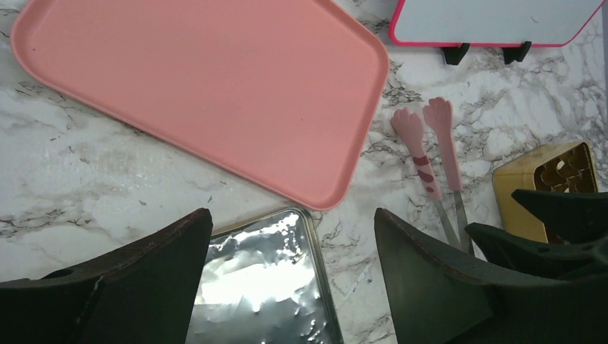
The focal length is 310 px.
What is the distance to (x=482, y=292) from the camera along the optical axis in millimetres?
60

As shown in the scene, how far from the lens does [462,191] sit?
0.444 meters

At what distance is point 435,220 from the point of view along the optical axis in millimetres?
416

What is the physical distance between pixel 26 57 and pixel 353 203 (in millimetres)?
315

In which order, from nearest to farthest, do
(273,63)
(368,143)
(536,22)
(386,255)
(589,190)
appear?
(386,255), (273,63), (368,143), (536,22), (589,190)

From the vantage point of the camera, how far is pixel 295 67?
1.080 ft

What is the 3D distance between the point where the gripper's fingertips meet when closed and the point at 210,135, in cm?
16.9

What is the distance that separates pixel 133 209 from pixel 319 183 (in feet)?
0.582

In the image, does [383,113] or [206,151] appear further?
[383,113]

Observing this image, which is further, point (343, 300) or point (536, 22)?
point (536, 22)

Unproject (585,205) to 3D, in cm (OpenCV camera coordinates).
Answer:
(28.7, 3.0, 31.7)

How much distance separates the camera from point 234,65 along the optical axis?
0.300 m

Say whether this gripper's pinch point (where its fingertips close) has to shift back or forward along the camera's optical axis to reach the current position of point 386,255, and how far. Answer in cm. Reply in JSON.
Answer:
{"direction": "back", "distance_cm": 2.2}

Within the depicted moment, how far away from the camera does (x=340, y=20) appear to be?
0.356 metres

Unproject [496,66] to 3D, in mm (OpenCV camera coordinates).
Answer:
(306, -177, 496)

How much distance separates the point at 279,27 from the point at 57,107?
0.212 m

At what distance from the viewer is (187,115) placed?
279 mm

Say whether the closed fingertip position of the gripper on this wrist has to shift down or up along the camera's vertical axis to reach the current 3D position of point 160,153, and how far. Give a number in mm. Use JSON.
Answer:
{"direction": "up", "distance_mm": 39}

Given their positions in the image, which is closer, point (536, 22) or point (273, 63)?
point (273, 63)

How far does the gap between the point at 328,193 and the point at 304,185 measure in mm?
31

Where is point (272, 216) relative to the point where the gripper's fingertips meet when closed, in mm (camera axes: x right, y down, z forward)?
(-27, 21, 160)

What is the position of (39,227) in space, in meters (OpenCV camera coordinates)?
(-0.200, 0.039, 0.229)

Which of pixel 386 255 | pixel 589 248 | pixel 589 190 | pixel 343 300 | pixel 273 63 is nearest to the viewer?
pixel 386 255

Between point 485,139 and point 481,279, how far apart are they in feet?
1.567

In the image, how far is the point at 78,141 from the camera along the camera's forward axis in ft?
0.796

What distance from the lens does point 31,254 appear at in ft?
0.743

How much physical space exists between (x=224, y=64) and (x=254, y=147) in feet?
0.273
